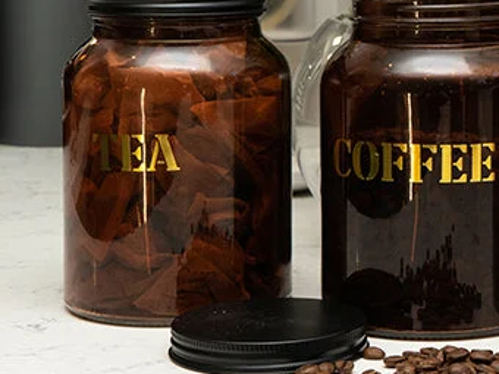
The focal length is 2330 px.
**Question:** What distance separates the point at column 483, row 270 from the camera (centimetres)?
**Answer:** 110.7

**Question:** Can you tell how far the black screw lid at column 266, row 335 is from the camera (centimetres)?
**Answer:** 105.7

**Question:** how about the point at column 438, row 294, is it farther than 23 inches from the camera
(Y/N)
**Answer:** Y

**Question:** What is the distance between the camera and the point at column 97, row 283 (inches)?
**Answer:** 44.8

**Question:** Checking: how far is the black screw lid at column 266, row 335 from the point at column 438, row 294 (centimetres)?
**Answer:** 9.1

